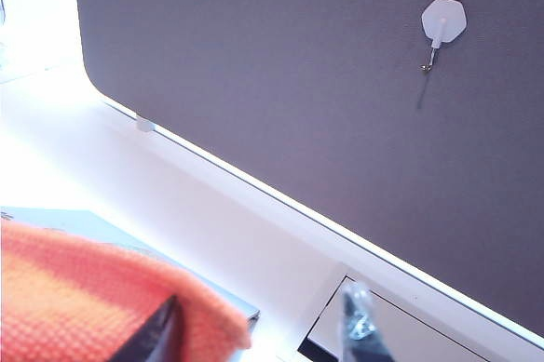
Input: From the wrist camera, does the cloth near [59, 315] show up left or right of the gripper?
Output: Left
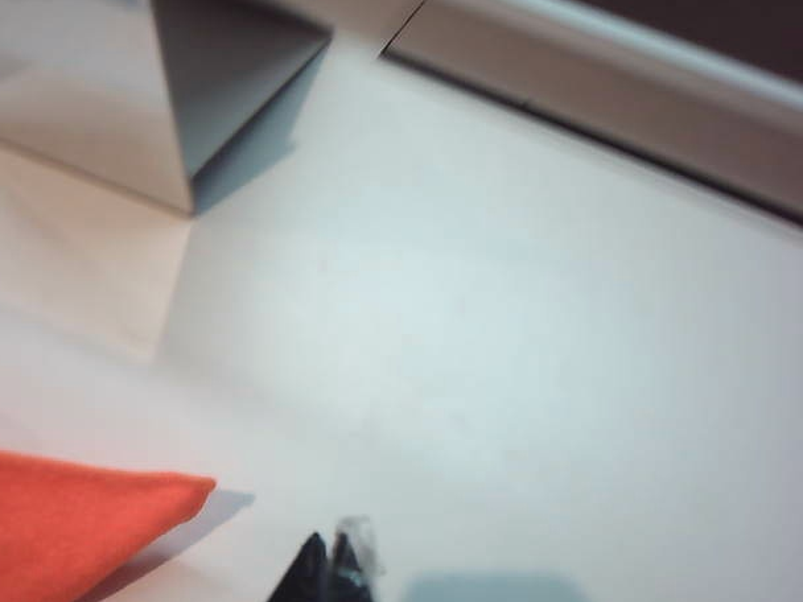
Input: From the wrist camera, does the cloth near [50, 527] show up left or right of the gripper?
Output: Left
